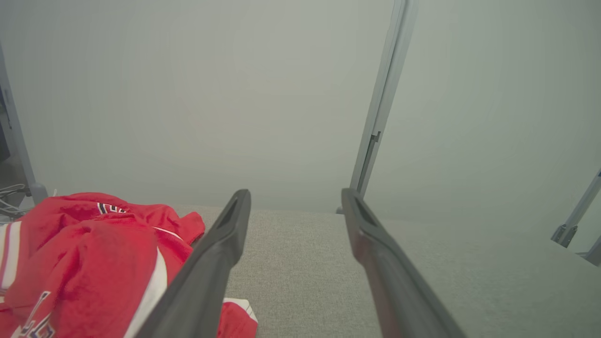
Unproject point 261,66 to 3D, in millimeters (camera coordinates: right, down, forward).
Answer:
(-101, -295, 593)

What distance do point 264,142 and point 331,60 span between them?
0.29 meters

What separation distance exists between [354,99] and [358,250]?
25.25 inches

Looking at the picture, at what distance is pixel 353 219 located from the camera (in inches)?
3.47

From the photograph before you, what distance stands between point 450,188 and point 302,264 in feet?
2.42

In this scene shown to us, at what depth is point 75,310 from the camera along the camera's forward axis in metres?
0.14

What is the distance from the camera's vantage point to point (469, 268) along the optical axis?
359mm

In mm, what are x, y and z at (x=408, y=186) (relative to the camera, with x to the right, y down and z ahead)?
(377, 23, 798)

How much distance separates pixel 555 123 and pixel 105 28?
1372 mm

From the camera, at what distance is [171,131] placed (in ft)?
2.06

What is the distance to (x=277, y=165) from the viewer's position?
706 mm

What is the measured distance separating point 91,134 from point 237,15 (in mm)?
497

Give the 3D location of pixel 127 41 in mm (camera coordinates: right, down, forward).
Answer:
(-414, -334, 532)

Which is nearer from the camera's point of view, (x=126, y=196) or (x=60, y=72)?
(x=60, y=72)

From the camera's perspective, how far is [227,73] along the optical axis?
59.0cm

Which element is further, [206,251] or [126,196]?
[126,196]

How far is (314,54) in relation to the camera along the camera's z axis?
1.961 feet

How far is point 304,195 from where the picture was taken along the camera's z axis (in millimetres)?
758

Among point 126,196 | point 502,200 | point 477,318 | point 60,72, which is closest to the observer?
point 477,318

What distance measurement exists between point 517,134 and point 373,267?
100.4 cm

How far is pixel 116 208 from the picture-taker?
0.30 meters

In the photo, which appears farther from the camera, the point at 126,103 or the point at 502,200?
the point at 502,200

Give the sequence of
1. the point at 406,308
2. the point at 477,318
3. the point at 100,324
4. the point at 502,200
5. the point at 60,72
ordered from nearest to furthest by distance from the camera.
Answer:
the point at 406,308 → the point at 100,324 → the point at 477,318 → the point at 60,72 → the point at 502,200
